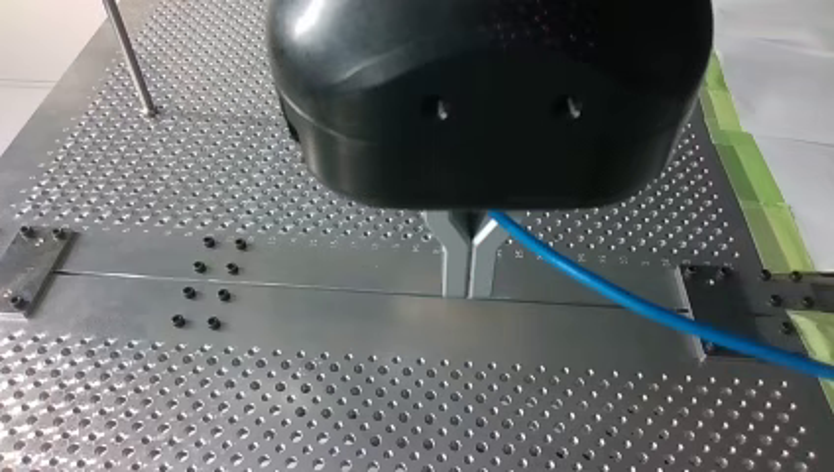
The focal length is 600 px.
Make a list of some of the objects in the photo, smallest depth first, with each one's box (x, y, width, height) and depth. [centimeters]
1. green tape: [700, 55, 134, 356], 59.2 cm
2. metal rod: [102, 0, 55, 116], 66.8 cm

